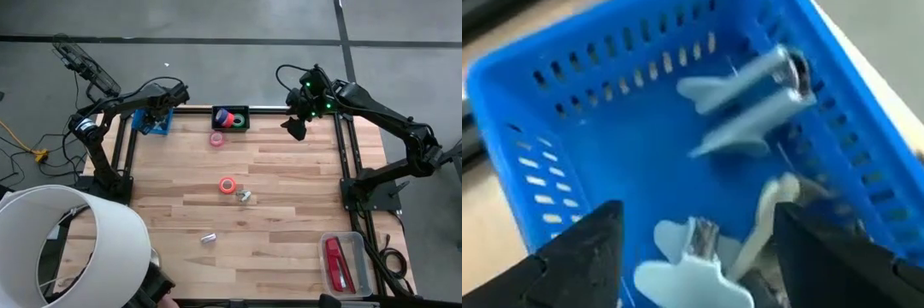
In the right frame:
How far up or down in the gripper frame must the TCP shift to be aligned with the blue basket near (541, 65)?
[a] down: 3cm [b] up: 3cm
b
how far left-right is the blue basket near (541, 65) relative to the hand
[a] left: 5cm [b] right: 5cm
a
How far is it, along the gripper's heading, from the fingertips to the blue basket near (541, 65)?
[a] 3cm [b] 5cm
b
